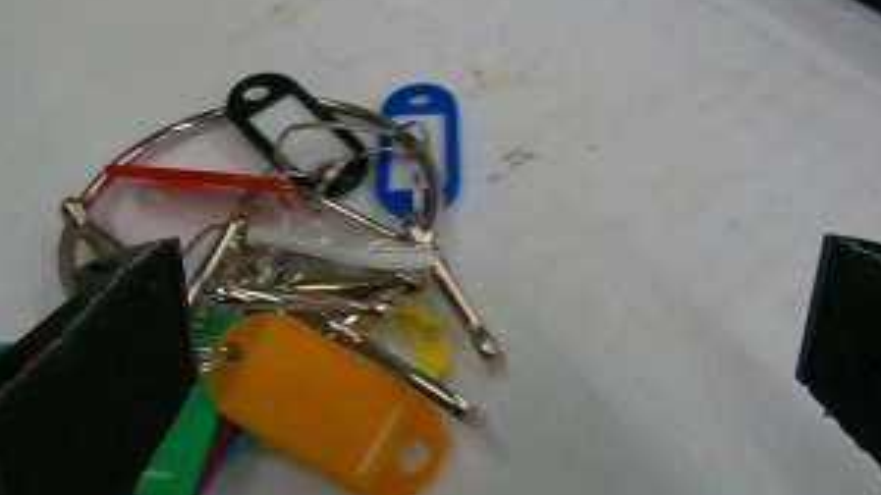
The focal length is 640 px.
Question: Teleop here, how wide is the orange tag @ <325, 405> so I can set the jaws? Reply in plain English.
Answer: From the image, the width of the orange tag @ <325, 405> is estimated at 2.2 cm.

